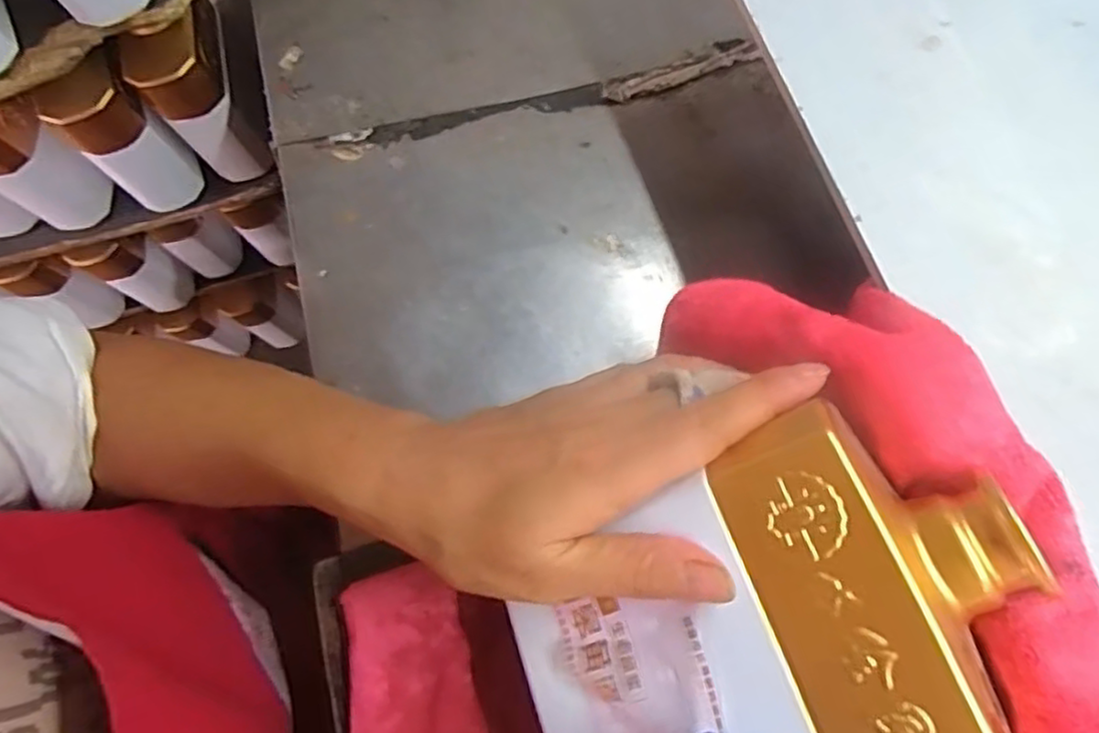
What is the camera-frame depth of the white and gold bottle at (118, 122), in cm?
53.0
